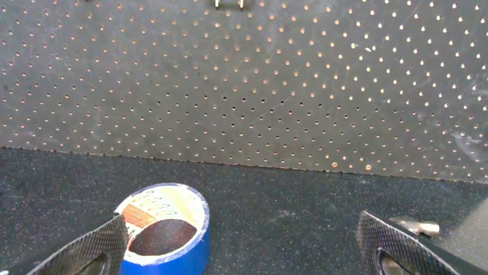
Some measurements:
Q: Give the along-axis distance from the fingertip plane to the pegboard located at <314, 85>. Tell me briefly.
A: 24.5 cm along the approach axis.
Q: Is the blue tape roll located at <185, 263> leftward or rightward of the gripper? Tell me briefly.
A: Looks like left.
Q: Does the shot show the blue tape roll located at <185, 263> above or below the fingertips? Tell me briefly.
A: The blue tape roll located at <185, 263> appears below the fingertips in the shot.
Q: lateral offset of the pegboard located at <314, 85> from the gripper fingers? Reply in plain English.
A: 8.8 cm to the right to line up with the pegboard located at <314, 85>.
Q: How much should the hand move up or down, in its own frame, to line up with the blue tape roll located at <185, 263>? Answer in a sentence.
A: Nudge it 10.8 cm down.
